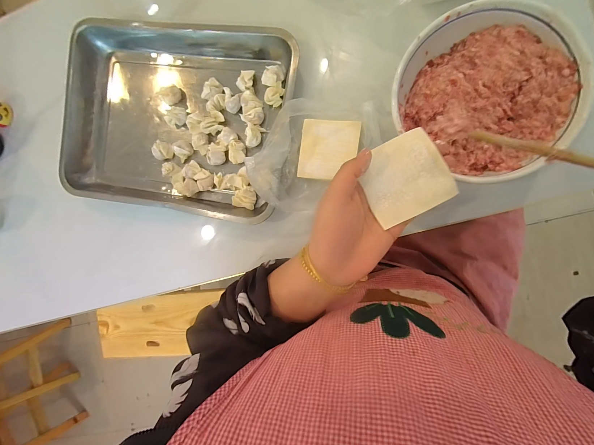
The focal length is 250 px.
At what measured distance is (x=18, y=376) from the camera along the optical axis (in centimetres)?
100.7

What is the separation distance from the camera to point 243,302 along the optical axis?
28.0 centimetres

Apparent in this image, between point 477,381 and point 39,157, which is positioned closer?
point 477,381

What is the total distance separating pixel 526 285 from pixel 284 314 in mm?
1152

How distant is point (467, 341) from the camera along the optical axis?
220mm

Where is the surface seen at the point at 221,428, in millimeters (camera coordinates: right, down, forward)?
(-49, 135, 164)

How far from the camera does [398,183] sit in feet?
0.81

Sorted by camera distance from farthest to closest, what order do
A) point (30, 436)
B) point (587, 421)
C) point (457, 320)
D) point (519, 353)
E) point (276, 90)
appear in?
1. point (30, 436)
2. point (276, 90)
3. point (457, 320)
4. point (519, 353)
5. point (587, 421)

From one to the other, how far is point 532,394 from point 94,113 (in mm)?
644

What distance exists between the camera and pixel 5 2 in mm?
1080

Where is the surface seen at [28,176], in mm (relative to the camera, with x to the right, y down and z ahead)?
(-505, -87, 473)

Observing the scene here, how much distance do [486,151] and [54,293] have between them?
0.83m

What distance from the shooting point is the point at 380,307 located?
0.26 metres

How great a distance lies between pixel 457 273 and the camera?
0.48m

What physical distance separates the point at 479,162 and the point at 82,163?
0.59 m

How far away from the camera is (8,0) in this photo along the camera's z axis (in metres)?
1.09

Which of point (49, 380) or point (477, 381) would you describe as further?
point (49, 380)

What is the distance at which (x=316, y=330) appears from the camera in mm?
241

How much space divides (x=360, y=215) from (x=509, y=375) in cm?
16.5

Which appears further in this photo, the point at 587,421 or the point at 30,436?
the point at 30,436

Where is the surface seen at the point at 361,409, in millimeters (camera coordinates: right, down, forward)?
(43, 123, 165)

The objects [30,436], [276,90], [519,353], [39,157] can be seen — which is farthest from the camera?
[30,436]

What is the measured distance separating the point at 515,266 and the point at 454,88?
0.40 meters
